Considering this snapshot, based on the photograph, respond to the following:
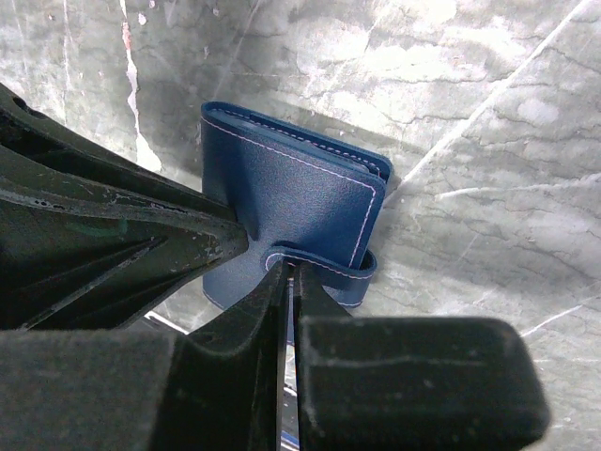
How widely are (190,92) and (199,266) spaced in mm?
72

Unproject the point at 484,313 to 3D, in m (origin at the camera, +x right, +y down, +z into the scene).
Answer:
(0.071, 0.036, 0.148)

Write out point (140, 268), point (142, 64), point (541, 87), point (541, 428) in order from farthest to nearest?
point (142, 64) > point (140, 268) > point (541, 87) > point (541, 428)

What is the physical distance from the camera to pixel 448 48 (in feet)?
0.345

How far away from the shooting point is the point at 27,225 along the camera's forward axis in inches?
3.82

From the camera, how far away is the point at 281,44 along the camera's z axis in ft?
0.410

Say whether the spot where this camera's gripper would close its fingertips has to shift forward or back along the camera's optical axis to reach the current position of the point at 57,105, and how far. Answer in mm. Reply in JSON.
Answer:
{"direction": "forward", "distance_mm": 43}

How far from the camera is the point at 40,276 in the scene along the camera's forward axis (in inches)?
4.22

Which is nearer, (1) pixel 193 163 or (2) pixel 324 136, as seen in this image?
(2) pixel 324 136

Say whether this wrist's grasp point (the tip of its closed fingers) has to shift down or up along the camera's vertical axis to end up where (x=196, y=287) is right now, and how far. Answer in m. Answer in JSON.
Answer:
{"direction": "down", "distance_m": 0.023}

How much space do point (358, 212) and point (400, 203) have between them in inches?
0.82

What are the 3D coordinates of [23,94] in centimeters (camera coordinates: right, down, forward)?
(-15.6, -7.0, 20.0)

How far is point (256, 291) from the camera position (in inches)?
4.20

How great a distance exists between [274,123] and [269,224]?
1.52 inches

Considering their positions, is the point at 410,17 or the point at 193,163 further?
the point at 193,163

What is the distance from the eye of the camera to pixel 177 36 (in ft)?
0.460

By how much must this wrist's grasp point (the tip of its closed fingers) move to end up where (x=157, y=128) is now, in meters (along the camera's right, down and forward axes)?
(-0.066, -0.061, 0.021)

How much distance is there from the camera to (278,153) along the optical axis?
0.421 feet

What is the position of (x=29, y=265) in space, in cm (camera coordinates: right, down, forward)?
(-7.9, 1.2, 10.3)

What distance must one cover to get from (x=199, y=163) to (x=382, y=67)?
9.4cm

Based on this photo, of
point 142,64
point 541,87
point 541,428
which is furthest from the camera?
point 142,64

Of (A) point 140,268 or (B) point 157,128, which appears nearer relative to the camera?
(A) point 140,268

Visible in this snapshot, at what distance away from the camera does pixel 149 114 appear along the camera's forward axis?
0.167m

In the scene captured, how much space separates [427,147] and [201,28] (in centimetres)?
9.2

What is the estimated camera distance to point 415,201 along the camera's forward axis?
135mm

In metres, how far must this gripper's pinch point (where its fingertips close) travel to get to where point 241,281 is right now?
0.039

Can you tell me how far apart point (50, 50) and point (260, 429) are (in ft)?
0.641
